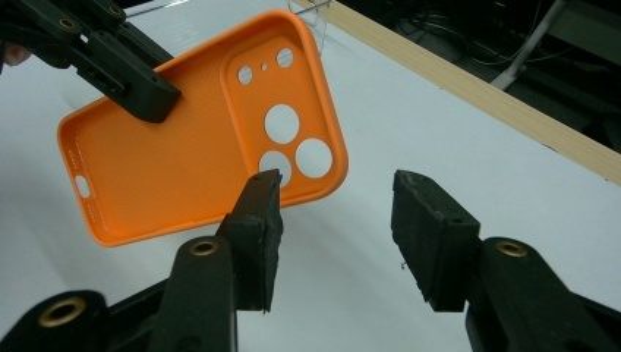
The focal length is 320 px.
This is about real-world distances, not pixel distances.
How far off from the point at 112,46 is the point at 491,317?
6.36 inches

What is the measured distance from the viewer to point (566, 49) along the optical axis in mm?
1503

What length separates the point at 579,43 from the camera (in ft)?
4.255

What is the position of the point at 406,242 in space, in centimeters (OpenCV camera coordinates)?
(2.7, 1.9, 9.0)

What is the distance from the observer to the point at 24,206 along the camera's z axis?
26.4 cm

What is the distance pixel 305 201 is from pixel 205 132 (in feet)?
0.192

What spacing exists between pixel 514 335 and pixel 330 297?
0.203 meters

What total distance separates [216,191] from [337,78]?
0.290 meters

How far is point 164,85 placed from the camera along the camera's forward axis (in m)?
0.141

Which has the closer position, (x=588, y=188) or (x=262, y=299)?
(x=262, y=299)

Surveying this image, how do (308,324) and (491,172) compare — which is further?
(491,172)

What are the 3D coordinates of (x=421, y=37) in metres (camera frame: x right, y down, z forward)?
(0.594, -0.737, 1.694)

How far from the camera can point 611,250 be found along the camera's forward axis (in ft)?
0.943

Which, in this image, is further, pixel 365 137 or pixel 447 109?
pixel 447 109

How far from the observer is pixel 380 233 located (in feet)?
0.912

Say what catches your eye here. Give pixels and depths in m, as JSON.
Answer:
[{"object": "case", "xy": [182, 153], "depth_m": 0.156}]

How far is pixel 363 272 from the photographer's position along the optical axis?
0.842 feet

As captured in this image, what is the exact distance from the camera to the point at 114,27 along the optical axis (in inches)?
5.85
